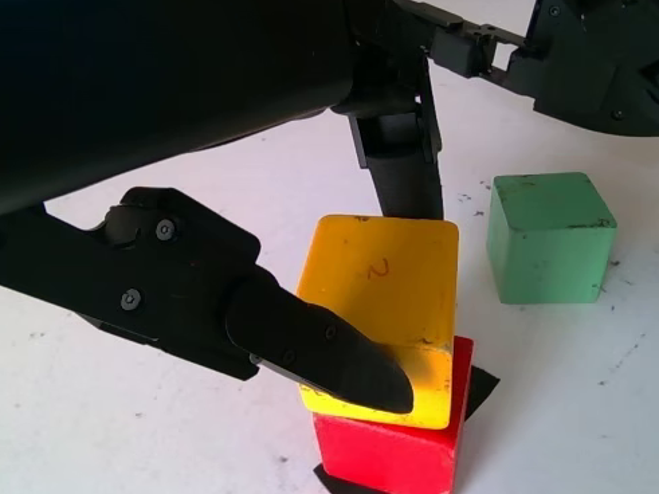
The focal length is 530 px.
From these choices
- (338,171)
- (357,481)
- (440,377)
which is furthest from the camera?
(338,171)

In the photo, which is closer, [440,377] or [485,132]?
[440,377]

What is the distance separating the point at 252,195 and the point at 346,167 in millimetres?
72

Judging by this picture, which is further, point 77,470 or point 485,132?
point 485,132

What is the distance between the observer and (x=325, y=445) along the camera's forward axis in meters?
0.20

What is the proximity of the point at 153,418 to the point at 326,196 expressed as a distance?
17.9cm

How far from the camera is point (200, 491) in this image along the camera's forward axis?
0.722ft

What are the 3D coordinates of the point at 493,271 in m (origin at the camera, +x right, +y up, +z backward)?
(0.089, -0.013, -0.293)

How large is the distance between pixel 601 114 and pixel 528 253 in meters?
0.07

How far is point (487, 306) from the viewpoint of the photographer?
0.907 feet

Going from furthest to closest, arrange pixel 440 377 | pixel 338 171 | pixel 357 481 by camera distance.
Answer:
pixel 338 171 → pixel 357 481 → pixel 440 377

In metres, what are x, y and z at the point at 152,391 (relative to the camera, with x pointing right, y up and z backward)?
(-0.087, -0.070, -0.258)

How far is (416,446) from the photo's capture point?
0.18 meters

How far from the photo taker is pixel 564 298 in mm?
270

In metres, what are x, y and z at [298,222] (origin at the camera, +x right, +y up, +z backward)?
(-0.020, 0.016, -0.340)

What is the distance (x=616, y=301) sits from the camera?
0.27 metres

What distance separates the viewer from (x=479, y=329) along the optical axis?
26.6 cm

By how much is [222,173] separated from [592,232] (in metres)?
0.25

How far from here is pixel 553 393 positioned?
0.778ft

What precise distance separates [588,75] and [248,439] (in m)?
0.22

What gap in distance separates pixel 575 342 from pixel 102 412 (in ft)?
0.74

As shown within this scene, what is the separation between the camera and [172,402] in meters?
0.25

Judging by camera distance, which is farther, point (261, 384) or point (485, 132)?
point (485, 132)
